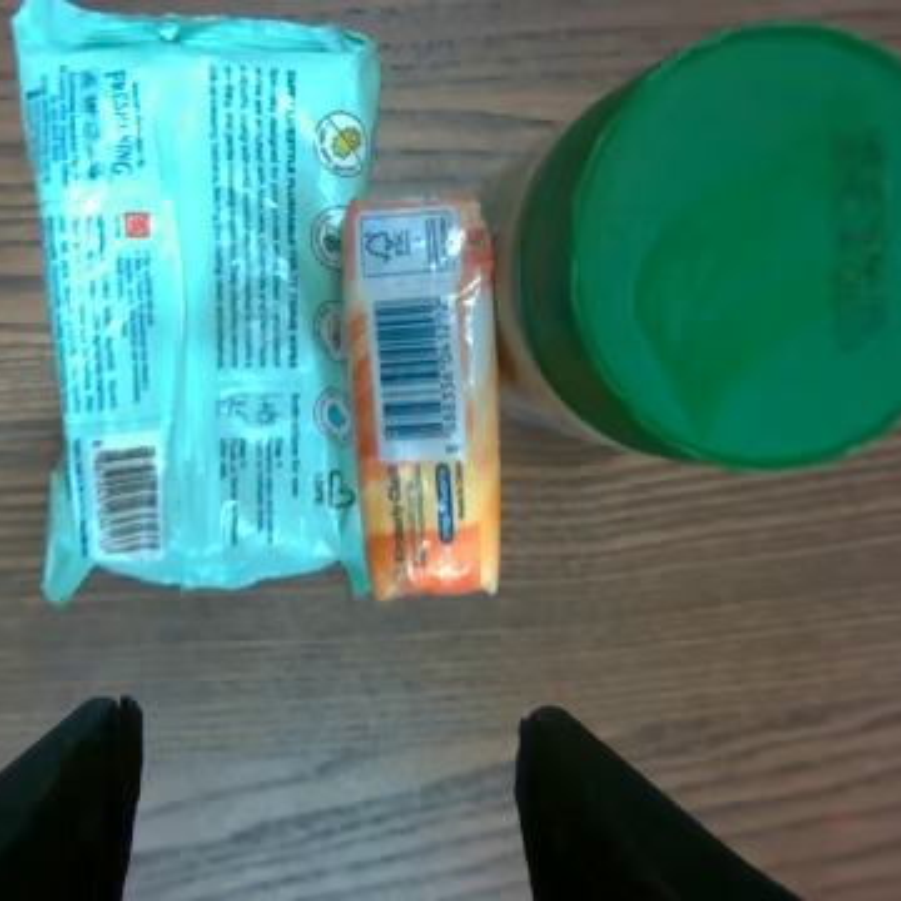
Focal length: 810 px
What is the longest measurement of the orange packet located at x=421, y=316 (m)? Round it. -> ~0.07 metres
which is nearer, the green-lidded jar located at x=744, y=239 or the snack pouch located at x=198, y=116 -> the green-lidded jar
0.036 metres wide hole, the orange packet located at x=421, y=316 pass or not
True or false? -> true
